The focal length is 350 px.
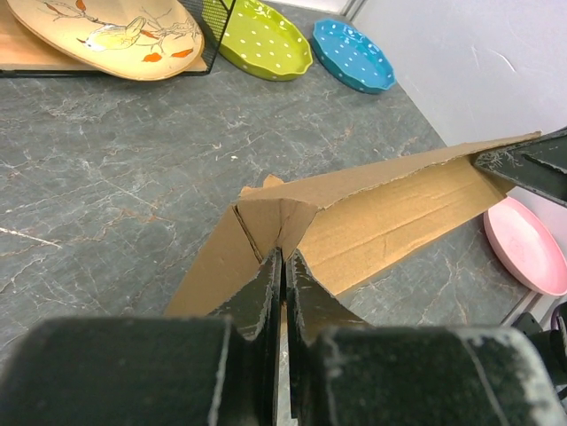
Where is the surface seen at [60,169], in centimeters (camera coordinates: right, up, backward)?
(-21.0, 4.2, -31.7)

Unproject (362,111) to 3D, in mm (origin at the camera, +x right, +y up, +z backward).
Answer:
(135, 187, -629)

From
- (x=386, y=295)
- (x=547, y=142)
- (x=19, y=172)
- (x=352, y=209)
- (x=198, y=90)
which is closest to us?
(x=352, y=209)

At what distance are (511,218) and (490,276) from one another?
0.166 m

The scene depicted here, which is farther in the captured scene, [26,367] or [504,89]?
[504,89]

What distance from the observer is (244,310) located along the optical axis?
0.085 meters

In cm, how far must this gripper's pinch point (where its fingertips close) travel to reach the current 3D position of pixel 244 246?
2.8

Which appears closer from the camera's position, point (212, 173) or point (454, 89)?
point (212, 173)

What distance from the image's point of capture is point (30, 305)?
255 mm

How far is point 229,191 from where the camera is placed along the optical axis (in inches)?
15.60

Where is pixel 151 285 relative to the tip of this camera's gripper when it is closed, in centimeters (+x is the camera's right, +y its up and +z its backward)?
(-11.8, -4.4, -15.4)

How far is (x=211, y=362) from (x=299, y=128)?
1.654 feet

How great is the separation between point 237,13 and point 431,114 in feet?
1.493

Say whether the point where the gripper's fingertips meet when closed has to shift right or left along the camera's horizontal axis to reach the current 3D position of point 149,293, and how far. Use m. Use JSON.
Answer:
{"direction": "left", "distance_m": 0.119}

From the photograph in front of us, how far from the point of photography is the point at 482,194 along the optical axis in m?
0.295

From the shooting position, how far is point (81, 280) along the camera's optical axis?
279 millimetres

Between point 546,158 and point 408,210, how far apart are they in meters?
0.134

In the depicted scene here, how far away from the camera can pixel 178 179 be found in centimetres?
37.2

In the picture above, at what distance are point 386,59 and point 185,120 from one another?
509 mm

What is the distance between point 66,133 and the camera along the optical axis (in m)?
0.338

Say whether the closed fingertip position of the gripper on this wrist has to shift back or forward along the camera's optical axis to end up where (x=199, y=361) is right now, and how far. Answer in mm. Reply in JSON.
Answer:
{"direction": "back", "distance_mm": 118}

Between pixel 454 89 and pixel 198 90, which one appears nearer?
pixel 198 90

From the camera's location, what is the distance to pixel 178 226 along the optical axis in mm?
344

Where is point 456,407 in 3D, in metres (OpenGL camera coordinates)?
(0.014, -0.016, -0.029)

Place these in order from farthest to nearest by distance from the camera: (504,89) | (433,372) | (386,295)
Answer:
(504,89) > (386,295) > (433,372)

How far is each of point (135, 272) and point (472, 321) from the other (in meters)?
0.437

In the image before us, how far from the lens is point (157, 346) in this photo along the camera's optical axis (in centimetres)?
3.3
